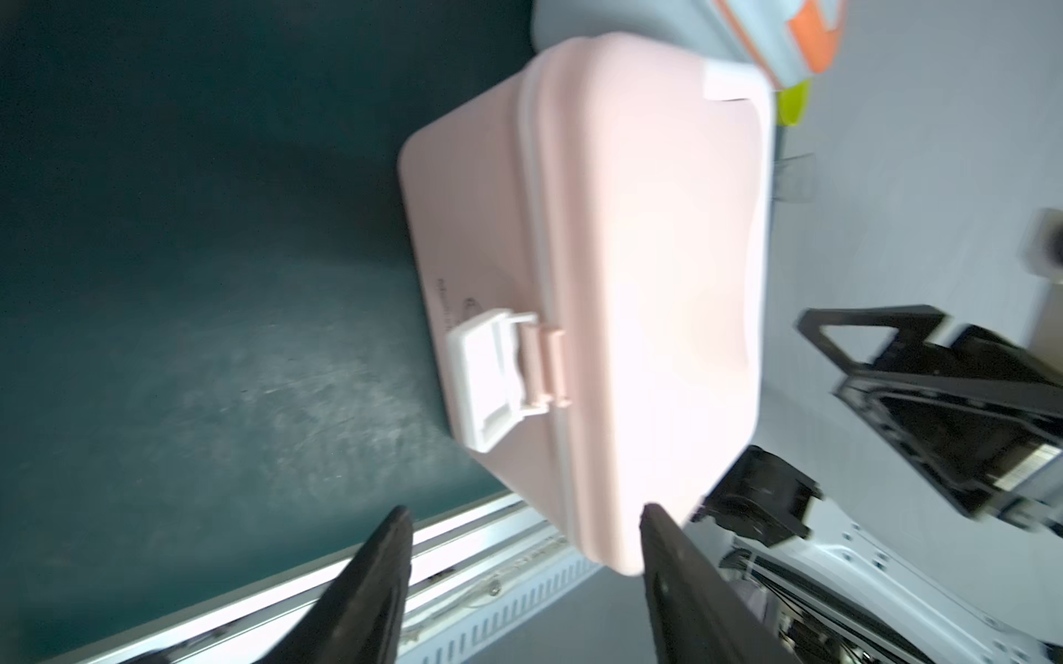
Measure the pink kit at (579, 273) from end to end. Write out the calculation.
Physical span ~ 18.8 cm
Edge pixels: (566, 534), (592, 39)
Apparent span = sqrt((592 - 566)**2 + (534 - 39)**2) = 496 px
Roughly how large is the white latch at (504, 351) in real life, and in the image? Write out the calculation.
Physical span ~ 4.3 cm
Edge pixels: (501, 309), (512, 428)
Apparent span = sqrt((512 - 501)**2 + (428 - 309)**2) = 120 px
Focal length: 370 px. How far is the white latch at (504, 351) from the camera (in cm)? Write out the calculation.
Depth = focal length * physical span / apparent span = 370 * 4.3 / 120 = 13.3 cm
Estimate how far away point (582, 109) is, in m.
0.12
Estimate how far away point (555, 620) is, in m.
0.39
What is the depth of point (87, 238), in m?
0.15
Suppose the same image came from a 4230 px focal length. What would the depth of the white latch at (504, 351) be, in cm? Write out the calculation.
Depth = focal length * physical span / apparent span = 4230 * 4.3 / 120 = 151.6 cm
